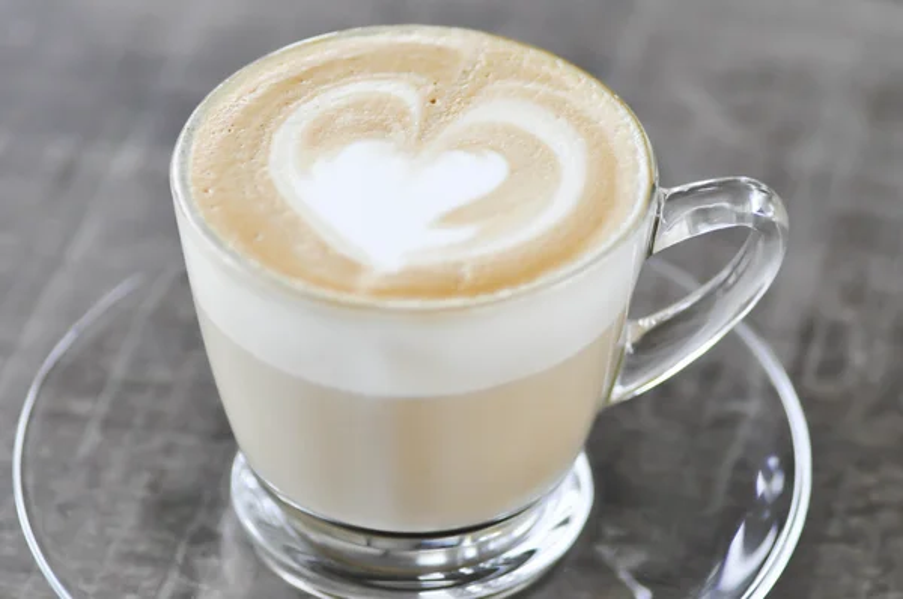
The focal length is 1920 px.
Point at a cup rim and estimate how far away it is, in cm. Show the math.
Pixel: (392, 304)
Endpoints: (175, 200), (644, 214)
Size in pixels = √((644 - 175)² + (214 - 200)²) = 469 px
Real size ≈ 7.8 cm
Distance = focal length × real size / size in pixels = 1920 × 7.8 / 469 = 31.9 cm
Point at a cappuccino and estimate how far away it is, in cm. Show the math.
Pixel: (413, 270)
Endpoints: (408, 532), (417, 26)
Size in pixels = √((417 - 408)² + (532 - 26)²) = 506 px
Real size ≈ 8.8 cm
Distance = focal length × real size / size in pixels = 1920 × 8.8 / 506 = 33.4 cm
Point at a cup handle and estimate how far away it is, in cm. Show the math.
Pixel: (712, 298)
Endpoints: (622, 401), (757, 181)
Size in pixels = √((757 - 622)² + (401 - 181)²) = 258 px
Real size ≈ 5.0 cm
Distance = focal length × real size / size in pixels = 1920 × 5.0 / 258 = 37.2 cm
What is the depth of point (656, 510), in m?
0.382
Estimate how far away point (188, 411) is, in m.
0.402
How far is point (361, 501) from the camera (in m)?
0.351
